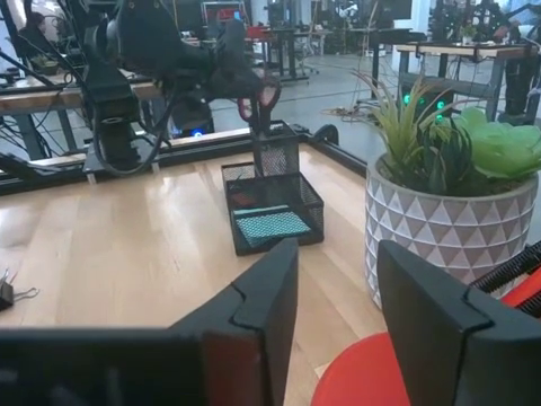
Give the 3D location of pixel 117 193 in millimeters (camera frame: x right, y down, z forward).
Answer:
(-239, -15, 600)

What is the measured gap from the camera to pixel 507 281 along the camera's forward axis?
175 mm

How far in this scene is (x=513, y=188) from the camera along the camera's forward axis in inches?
9.36

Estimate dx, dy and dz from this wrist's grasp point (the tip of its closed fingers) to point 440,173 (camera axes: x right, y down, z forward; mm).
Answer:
(93, -38, 126)

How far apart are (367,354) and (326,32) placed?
14.955 ft

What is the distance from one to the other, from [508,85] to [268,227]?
353.6cm

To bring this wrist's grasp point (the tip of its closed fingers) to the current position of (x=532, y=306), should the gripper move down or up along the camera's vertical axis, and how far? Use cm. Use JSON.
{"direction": "down", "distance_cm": 3.0}

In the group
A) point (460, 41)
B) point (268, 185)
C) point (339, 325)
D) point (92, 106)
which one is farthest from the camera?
point (460, 41)

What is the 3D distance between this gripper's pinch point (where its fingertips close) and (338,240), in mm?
325

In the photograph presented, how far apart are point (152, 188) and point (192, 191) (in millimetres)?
69

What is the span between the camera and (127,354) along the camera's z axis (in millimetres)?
35

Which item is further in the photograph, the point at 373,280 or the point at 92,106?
the point at 92,106

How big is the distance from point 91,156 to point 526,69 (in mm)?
3545

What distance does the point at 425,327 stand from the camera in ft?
0.233

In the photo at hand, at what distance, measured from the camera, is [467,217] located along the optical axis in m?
0.231

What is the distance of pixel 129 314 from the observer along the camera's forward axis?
345mm

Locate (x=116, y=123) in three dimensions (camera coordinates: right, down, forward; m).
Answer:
(-0.260, -0.136, 0.648)

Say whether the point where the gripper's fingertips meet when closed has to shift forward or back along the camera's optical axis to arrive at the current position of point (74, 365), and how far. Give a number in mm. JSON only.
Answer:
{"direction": "back", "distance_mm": 72}

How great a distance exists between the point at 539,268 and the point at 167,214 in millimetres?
447

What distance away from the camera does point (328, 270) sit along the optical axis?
378 millimetres

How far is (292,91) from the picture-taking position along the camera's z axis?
4347 millimetres

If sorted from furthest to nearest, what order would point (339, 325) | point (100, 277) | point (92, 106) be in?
point (92, 106) → point (100, 277) → point (339, 325)

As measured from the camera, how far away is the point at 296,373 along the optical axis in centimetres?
26.8

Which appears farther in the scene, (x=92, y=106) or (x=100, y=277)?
(x=92, y=106)

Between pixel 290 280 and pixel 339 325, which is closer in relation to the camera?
pixel 290 280

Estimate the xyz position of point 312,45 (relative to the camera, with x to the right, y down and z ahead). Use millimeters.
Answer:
(510, -1866, 4282)

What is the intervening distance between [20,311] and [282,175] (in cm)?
32.1
